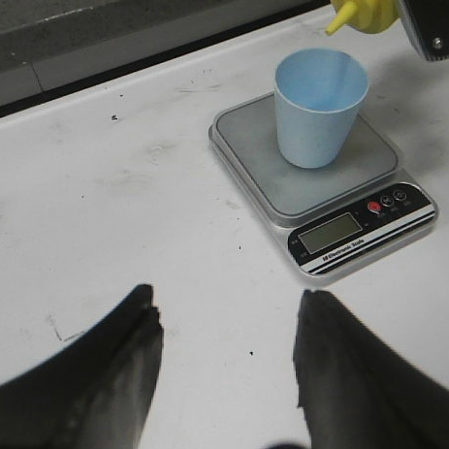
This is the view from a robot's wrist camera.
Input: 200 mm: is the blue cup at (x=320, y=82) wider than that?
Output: No.
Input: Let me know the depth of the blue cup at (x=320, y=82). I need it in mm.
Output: 418 mm.
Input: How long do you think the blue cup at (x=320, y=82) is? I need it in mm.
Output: 99 mm.
